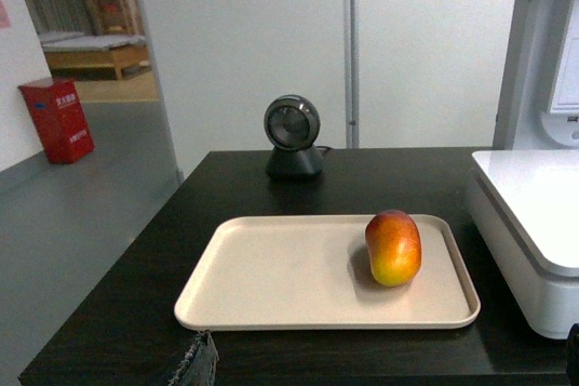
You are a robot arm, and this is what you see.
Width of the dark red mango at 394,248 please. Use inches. That'd be about 2.3 in.
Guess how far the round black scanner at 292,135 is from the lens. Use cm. 71.2 cm, roughly.
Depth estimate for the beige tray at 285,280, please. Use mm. About 482 mm from the camera.
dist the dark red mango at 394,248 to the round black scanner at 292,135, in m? Best guess: 0.353 m.
